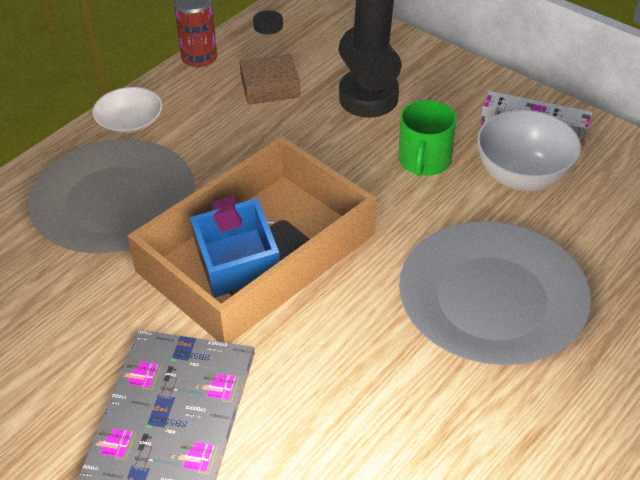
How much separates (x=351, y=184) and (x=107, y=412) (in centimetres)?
48.1

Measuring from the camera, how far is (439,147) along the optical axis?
5.124 feet

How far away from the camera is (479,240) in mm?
1483

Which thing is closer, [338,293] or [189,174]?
[338,293]

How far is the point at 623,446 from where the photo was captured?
4.106ft

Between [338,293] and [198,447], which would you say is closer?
[198,447]

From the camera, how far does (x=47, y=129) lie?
2.865m

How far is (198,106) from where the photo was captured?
1731 millimetres

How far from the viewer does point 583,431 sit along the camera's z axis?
4.158 ft

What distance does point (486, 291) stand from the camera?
1.425m

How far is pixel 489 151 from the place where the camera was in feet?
5.256

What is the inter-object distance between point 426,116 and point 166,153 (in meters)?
0.424

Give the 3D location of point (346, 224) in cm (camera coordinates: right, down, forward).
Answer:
(3.8, -2.2, 143.4)

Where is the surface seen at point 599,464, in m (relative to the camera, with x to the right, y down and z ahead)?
(0.344, 0.276, 1.234)

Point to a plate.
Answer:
(495, 293)

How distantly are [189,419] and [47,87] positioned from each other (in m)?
1.968

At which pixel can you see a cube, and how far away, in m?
(226,214), 1.422 m

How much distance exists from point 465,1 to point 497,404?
811 mm

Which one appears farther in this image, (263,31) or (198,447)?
(263,31)
